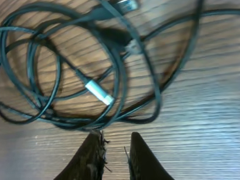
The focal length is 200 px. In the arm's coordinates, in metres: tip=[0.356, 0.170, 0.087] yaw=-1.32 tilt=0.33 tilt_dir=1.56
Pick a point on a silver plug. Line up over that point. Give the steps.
Silver plug: pixel (100, 91)
Going straight down, the gripper lands at: (152, 76)
Offset right in the image ~ -0.050 m
Offset up in the image ~ -0.022 m
Image right, in the arm's axes = (cos(yaw), sin(yaw)) = (cos(-1.32), sin(-1.32)) = (0.248, -0.969)
Image up, in the arm's axes = (-sin(yaw), cos(yaw)) = (0.969, 0.248)
Move = offset right * image right + offset up * image up = -0.050 * (0.248, -0.969) + (-0.022) * (0.969, 0.248) = (-0.034, 0.043) m
New position = tip + move = (0.356, 0.170) + (-0.034, 0.043) = (0.322, 0.213) m
Distance to move = sqrt((-0.034)**2 + 0.043**2) = 0.055 m
Lined up to begin with (within 0.02 m)? 0.055 >= 0.02, so no
